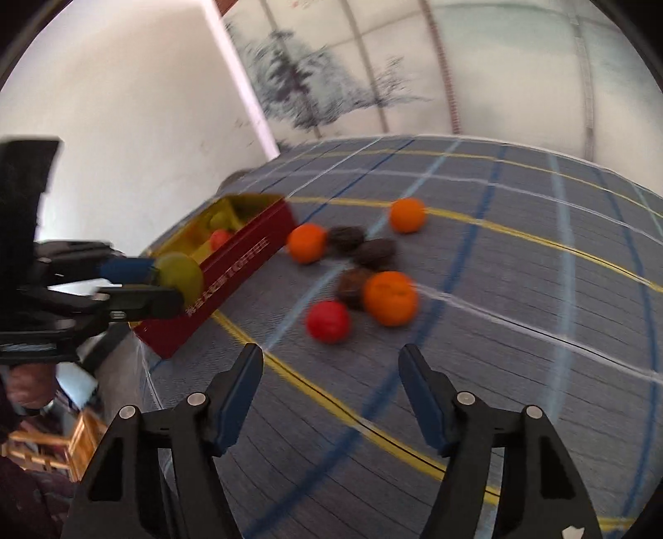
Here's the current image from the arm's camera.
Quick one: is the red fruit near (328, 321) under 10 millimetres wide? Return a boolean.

false

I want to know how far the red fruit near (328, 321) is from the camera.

It's about 6.6 inches away.

